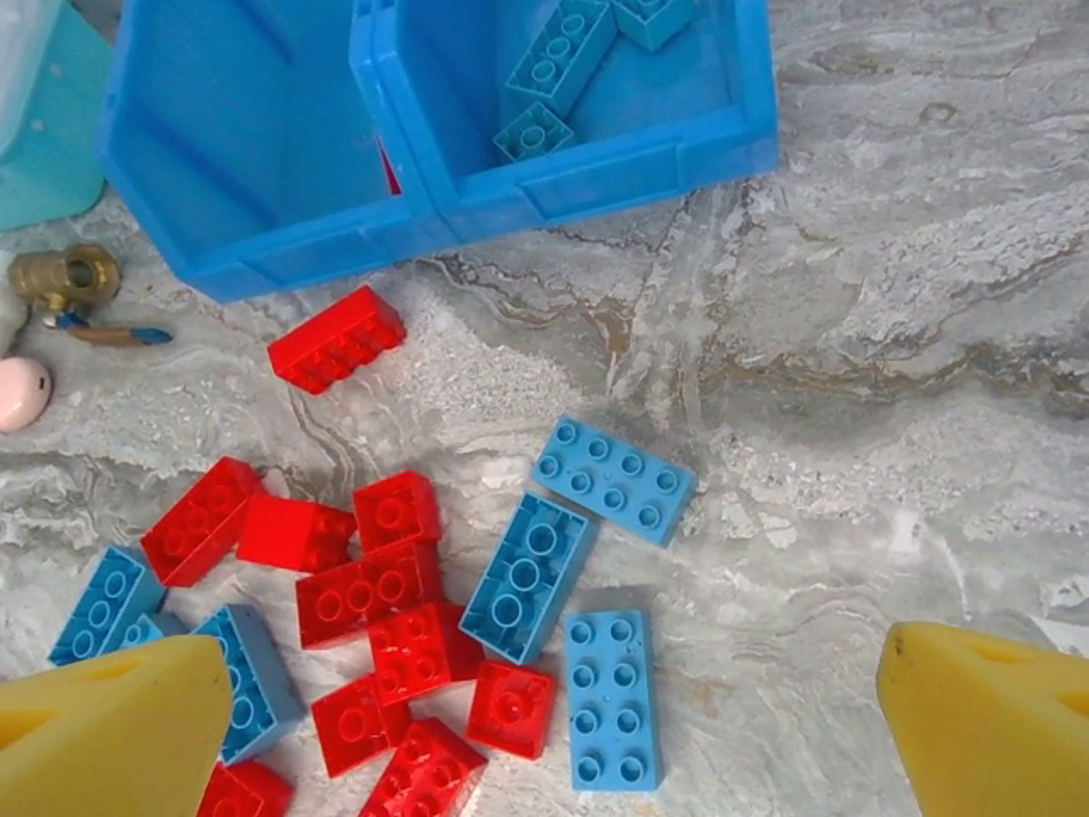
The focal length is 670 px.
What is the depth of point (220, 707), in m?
0.092
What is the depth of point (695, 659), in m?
0.264
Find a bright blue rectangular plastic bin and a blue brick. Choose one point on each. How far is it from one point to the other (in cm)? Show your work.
Bright blue rectangular plastic bin: pixel (637, 143), depth ≈ 28.3 cm
Blue brick: pixel (513, 613), depth ≈ 28.1 cm
Difference across the image ≈ 20.7 cm
Depth difference = 28.3 - 28.1 = 0.2 cm
Straight-line distance = sqrt(difference across the image^2 + depth difference^2) = sqrt(20.7^2 + 0.2^2) = 20.7 cm
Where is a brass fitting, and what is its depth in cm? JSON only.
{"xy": [74, 279], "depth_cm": 42.4}
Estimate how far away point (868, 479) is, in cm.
26.5
